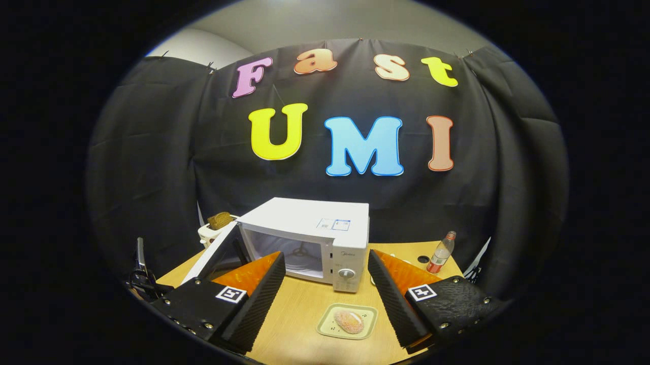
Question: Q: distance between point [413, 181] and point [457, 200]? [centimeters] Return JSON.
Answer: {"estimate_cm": 28.7}

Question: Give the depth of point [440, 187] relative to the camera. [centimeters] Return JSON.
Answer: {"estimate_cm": 63.8}

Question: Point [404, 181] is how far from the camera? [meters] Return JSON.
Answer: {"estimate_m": 0.678}

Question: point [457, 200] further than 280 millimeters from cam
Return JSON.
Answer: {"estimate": true}

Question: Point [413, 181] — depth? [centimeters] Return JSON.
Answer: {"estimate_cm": 66.8}

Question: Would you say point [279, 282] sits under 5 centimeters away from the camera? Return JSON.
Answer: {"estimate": false}

